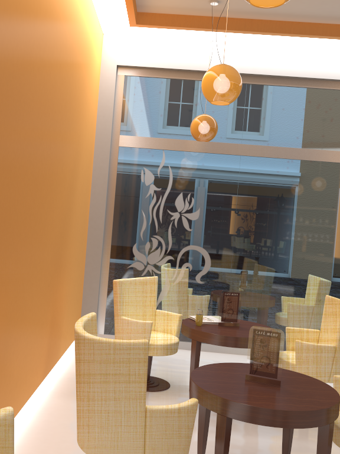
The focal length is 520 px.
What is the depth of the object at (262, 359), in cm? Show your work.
Opposite edges: (267, 327), (262, 382)
Physical span ~ 33.3 cm
Span in the image = sqrt((267 - 262)**2 + (382 - 327)**2) = 55 px
Depth = focal length * physical span / span in the image = 520 * 33.3 / 55 = 314.8 cm
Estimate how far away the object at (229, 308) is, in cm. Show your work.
Opposite edges: (230, 291), (229, 326)
Physical span ~ 31.9 cm
Span in the image = sqrt((230 - 229)**2 + (326 - 291)**2) = 35 px
Depth = focal length * physical span / span in the image = 520 * 31.9 / 35 = 473.9 cm
